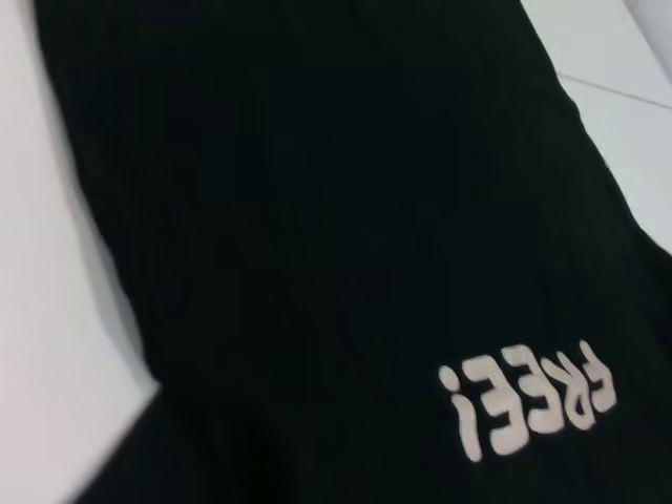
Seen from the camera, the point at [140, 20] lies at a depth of 34.1 centimeters.
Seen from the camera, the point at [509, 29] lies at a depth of 64.9 centimeters.
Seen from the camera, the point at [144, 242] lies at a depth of 27.9 centimeters.
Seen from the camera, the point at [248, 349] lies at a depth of 28.5 centimeters.
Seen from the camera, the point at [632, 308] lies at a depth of 52.6 centimeters.
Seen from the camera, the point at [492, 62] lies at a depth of 59.1 centimeters.
